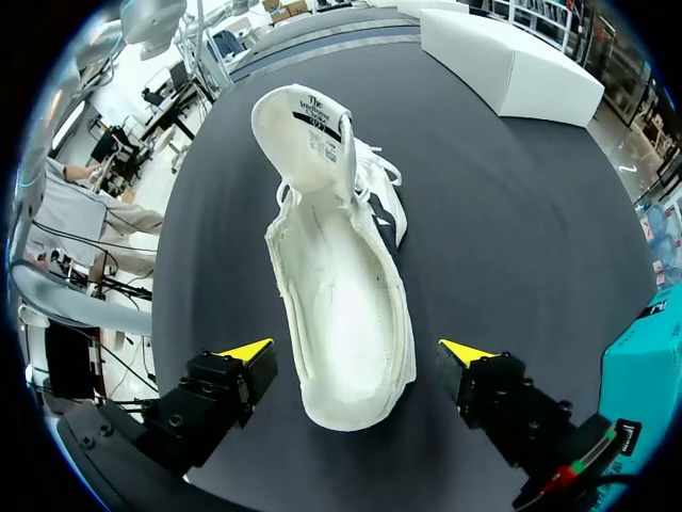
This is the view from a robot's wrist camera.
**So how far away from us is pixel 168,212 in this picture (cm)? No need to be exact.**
Around 34 cm.

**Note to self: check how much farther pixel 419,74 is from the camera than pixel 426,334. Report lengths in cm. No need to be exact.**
14 cm farther.

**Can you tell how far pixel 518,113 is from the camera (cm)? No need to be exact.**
It's about 25 cm away.

